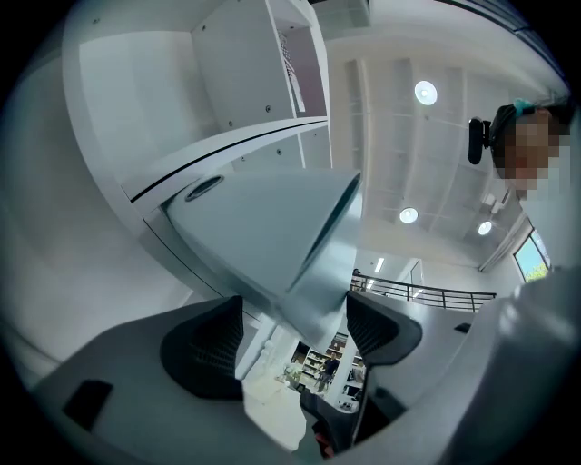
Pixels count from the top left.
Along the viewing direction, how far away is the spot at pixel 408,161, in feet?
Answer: 10.7
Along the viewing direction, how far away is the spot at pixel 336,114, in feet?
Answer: 11.4
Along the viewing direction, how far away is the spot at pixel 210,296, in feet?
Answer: 0.5
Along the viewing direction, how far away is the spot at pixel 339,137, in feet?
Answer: 13.0
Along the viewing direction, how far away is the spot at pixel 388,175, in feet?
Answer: 12.9
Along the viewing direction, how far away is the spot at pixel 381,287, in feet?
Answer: 14.0
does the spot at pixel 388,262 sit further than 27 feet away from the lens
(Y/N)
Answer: N
